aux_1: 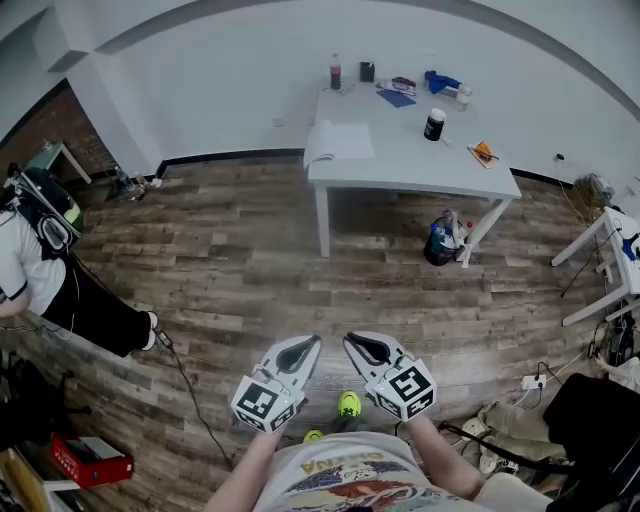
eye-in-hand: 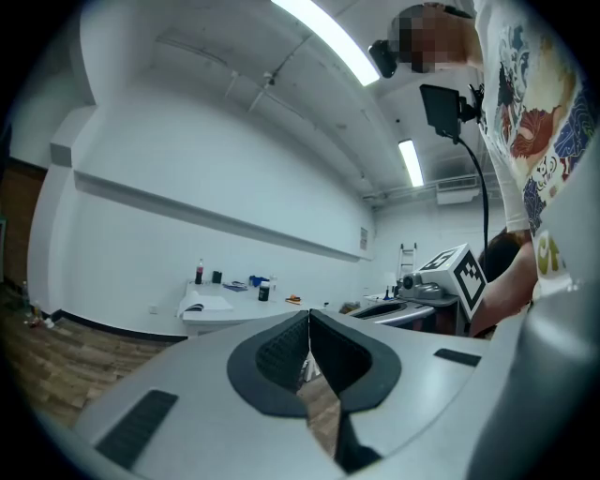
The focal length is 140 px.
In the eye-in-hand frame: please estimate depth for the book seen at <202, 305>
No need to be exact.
0.6 metres.
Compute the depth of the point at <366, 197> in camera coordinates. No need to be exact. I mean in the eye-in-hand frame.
3.4 metres.
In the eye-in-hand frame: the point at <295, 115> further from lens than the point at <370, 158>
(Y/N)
N.
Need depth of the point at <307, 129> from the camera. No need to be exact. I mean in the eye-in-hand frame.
1.9 metres.
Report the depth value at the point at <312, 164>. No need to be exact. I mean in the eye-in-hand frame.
2.3 metres.
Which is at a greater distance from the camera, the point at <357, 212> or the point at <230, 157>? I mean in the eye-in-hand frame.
The point at <357, 212>.
